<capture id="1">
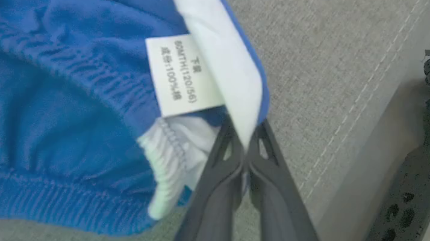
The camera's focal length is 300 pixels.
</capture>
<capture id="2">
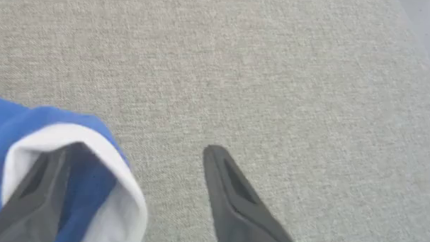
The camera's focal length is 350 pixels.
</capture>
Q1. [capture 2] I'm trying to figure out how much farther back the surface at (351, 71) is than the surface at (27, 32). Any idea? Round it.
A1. 3 in

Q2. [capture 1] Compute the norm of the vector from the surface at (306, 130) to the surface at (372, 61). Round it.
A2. 2 in

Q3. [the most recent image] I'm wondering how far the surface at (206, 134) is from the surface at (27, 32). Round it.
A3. 4 in

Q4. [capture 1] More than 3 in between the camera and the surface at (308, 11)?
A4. yes

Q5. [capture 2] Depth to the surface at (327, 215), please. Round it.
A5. 7 in

